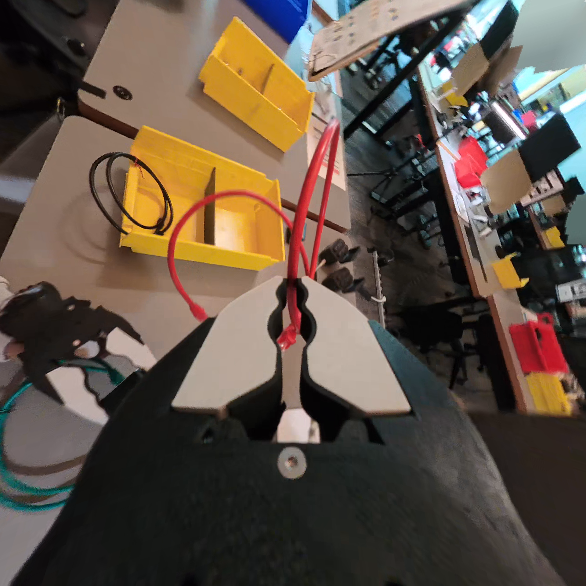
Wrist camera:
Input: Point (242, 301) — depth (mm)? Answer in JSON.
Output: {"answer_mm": 106}
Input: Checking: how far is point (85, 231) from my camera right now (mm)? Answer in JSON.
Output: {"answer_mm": 427}
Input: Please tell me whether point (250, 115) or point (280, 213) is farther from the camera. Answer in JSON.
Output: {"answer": "point (250, 115)"}
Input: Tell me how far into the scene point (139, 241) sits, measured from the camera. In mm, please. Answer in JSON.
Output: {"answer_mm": 407}
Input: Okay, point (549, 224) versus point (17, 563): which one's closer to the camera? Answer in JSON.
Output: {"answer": "point (17, 563)"}
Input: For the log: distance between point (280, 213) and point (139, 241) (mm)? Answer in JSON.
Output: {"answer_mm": 255}
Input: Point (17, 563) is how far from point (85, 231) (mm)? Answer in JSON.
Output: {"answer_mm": 452}
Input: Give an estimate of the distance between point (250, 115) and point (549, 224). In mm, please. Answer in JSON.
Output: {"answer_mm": 4391}
